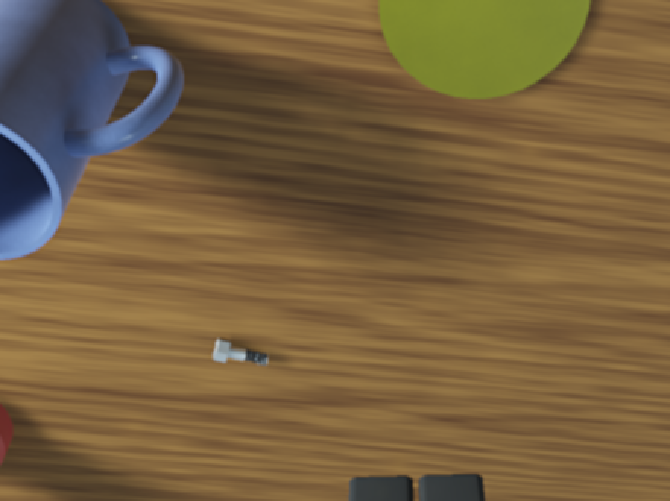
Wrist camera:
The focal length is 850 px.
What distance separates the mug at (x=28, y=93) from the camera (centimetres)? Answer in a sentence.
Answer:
The range from the camera to the mug at (x=28, y=93) is 30.9 cm.
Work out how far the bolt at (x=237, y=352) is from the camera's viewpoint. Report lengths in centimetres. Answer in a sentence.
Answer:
The z-distance from the camera to the bolt at (x=237, y=352) is 50.6 cm.
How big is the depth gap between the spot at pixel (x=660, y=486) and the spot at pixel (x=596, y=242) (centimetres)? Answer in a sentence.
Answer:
Relative to the camera, the spot at pixel (x=660, y=486) is deeper than the spot at pixel (x=596, y=242) by 13.6 cm.
